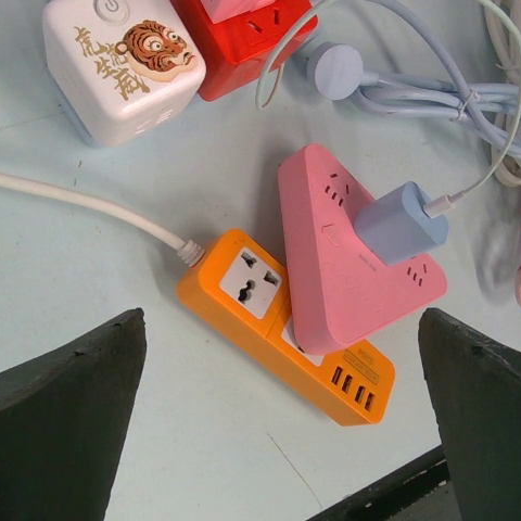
> Would telling the robot to swing its gripper rightward in the camera frame send it away from it or toward it, with respect to the pink triangular power strip at [355, 293]?
Toward it.
> With pixel x growing to the right, is the x of the light-blue plug minus the x of the orange power strip at [233, 290] positive or negative?
Positive.
> Sweeping your eyes across from the left edge, would the light-blue plug be seen after or before the midpoint?
After.
> Suppose a gust pushed the pink triangular power strip at [355, 293] leftward in the camera's view. Would that bring it nearer to the orange power strip at [233, 290] side to side?
Yes.
